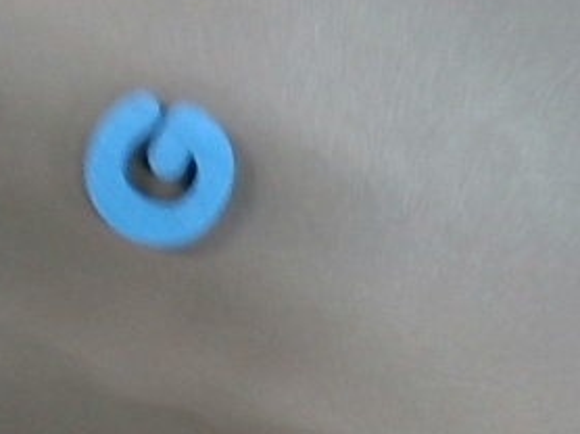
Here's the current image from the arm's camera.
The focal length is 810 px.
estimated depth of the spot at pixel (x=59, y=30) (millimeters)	173
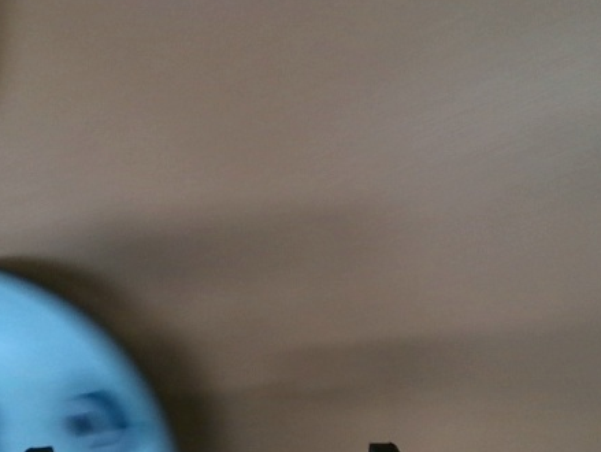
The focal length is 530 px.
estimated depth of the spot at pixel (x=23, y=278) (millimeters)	231
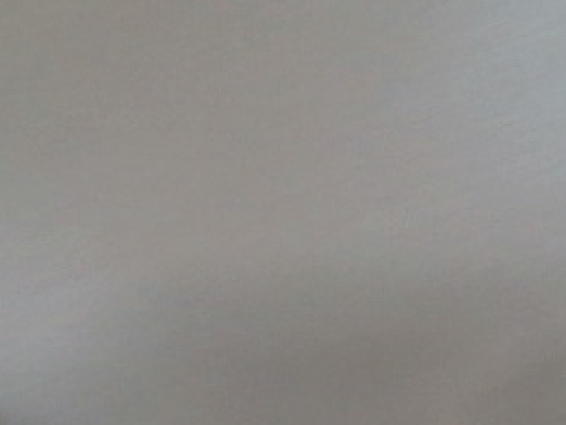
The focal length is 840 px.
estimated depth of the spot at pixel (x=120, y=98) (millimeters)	246
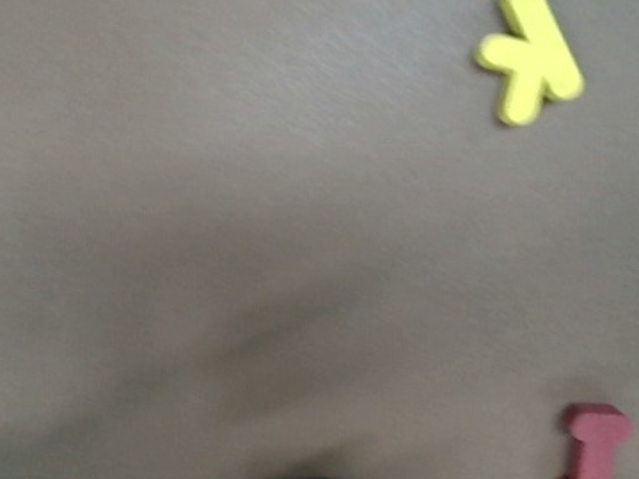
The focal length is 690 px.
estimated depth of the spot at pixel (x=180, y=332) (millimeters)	196
